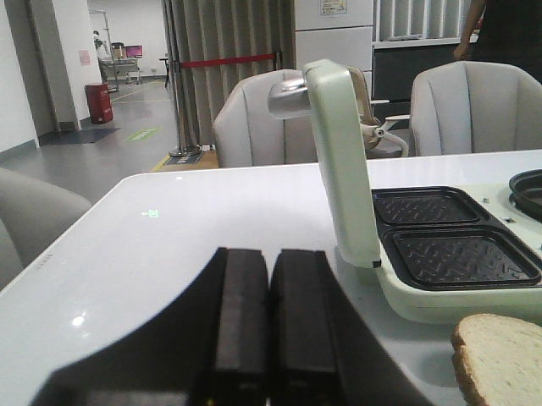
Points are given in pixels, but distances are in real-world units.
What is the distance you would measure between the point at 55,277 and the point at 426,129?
1116mm

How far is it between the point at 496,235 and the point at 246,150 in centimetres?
111.8

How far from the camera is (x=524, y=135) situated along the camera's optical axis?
4.387 ft

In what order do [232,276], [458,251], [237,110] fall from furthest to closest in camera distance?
[237,110], [458,251], [232,276]

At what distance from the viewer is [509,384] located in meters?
0.28

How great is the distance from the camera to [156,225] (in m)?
0.68

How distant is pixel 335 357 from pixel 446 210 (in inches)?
19.28

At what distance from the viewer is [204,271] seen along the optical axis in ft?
0.34

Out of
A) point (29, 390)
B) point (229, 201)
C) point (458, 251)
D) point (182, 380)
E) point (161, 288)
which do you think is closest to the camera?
point (182, 380)

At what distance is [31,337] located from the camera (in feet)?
1.40

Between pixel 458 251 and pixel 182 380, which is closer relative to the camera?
pixel 182 380

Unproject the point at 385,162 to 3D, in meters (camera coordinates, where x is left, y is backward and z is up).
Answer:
(-0.252, -0.921, 0.047)

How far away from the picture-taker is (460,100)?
138.9 cm

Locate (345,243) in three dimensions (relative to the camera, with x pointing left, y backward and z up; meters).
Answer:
(-0.061, -0.339, -0.048)

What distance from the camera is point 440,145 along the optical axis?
1.37 meters

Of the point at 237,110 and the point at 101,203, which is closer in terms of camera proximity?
the point at 101,203

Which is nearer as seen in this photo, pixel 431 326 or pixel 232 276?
pixel 232 276

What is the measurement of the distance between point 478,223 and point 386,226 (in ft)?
0.32

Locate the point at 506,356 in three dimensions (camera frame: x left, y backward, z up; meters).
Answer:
(-0.169, -0.302, -0.125)

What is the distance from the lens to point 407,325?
40.3 centimetres

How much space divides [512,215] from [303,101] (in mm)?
298

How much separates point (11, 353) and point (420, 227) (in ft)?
1.44

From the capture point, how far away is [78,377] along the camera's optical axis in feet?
0.21
